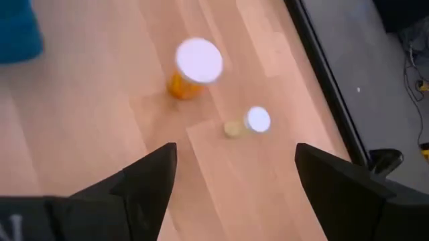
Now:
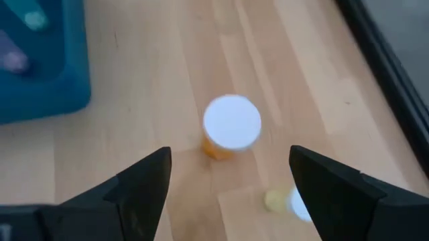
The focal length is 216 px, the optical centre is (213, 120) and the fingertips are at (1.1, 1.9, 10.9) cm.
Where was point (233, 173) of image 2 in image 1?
[197, 109]
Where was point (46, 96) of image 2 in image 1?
out of view
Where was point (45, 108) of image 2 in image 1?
out of view
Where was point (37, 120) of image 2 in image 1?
out of view
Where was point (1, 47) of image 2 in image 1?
out of view
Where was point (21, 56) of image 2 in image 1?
out of view
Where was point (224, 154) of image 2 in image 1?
[192, 92]
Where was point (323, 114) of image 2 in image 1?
[262, 61]
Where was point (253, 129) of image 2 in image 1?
[216, 66]
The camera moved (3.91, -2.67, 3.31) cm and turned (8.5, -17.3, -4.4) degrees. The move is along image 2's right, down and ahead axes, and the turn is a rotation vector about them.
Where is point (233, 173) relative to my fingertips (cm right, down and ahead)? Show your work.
Same point in image 1: (197, 109)
Lens distortion: small
Corrected for the turn = (197, 109) rotated by (-8.5, 17.3, 4.4) degrees = (263, 143)
Parallax in x = 263 - 233 = 30 px
Pixels from centre = 263 - 213 = 50 px
Depth = (focal length * move right - pixels from centre * move ahead) / parallax = (216 * 3.91 - 50 * 3.31) / 30 = (844.56 - 165.5) / 30 = 679.06 / 30 = 22.6 cm
Right of the camera = (x - centre x) * depth / focal length = (233 - 213) * 22.6 / 216 = 2.1 cm
Down from the camera = (y - centre y) * depth / focal length = (173 - 120) * 22.6 / 216 = 5.5 cm
From the fingertips = (right, down, depth) - fingertips = (2.1, 5.5, 22.6) - (1.1, 1.9, 10.9) = (1.0, 3.6, 11.7) cm
Would closing now pinch that exact spot? no
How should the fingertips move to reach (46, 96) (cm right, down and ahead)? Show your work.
Same point in image 1: out of view, so can't triangulate
Depth ~ 18.3 cm
Right of the camera ~ -14.3 cm
Down from the camera ~ -2.0 cm
From the fingertips = (right, down, depth) - fingertips = (-14.3, -2.0, 18.3) - (1.1, 1.9, 10.9) = (-15.4, -3.9, 7.4) cm
Would closing now pinch that exact spot? no
